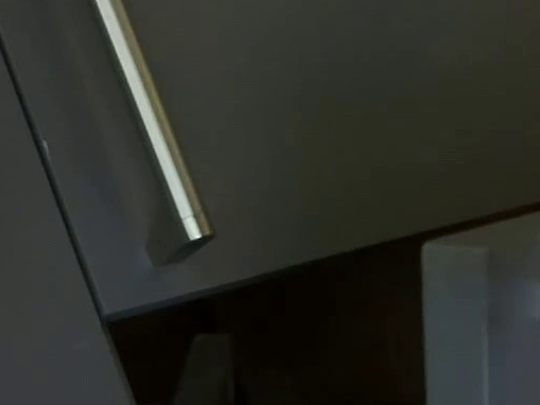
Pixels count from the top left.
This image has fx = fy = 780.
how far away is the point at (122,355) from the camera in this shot The point at (122,355) sits about 35.0 centimetres away.
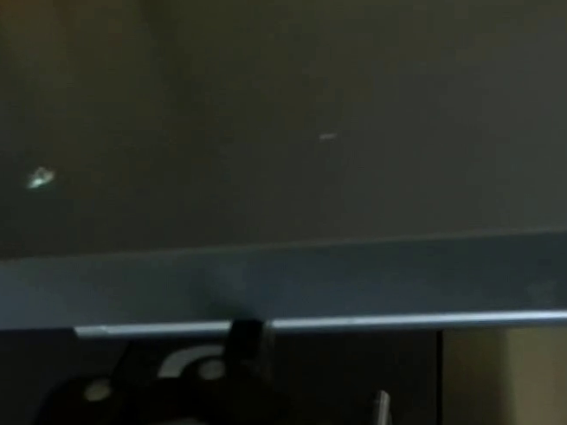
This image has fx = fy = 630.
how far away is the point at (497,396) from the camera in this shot The point at (497,396) sits about 46.6 centimetres away.
